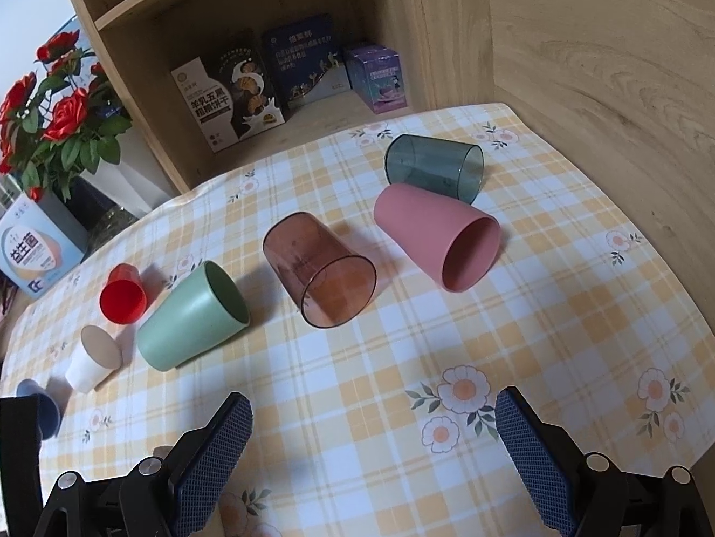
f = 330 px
1. Hey, how would you shift the brown translucent cup at pixel (329, 282) so it ends up where the green cup at pixel (203, 311) is? Use the camera's left/right, up/down and forward/back. In mm, please. Count right and up and forward as positive.
[-107, -23, -8]
2. With the pink cup at pixel (446, 236) as the goal, is the required motion of the brown translucent cup at pixel (329, 282) to the left or to the right in the image?
right
